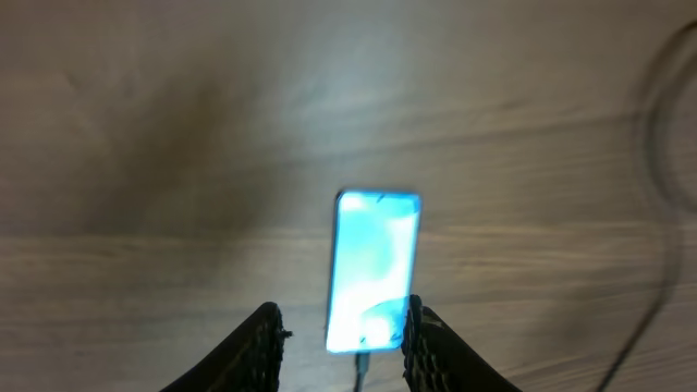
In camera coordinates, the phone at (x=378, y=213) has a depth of 316 mm.
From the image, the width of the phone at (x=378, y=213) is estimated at 76 mm.
